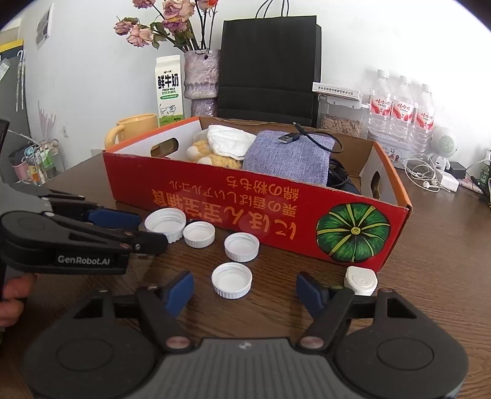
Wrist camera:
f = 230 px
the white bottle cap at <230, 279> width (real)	0.03 m
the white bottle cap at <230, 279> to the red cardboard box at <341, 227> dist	0.09 m
